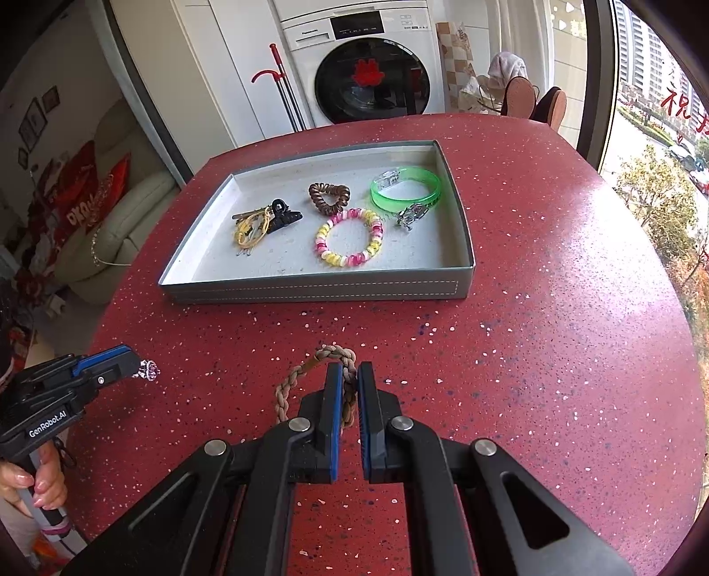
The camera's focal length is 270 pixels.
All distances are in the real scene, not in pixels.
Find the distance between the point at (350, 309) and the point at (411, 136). Around 32.4 cm, point to point.
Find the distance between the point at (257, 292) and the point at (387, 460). Around 17.7 cm, point to point.
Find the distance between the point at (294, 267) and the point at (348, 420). Around 15.7 cm, point to point.
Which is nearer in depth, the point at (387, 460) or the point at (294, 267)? The nearer one is the point at (387, 460).
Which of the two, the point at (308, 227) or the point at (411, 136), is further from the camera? The point at (411, 136) is further.
